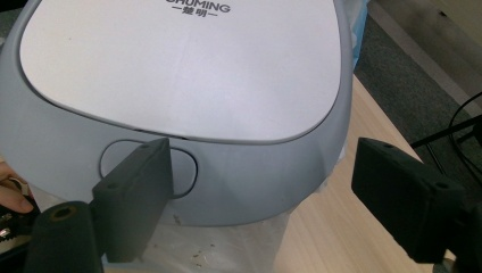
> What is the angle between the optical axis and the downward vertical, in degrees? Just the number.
24
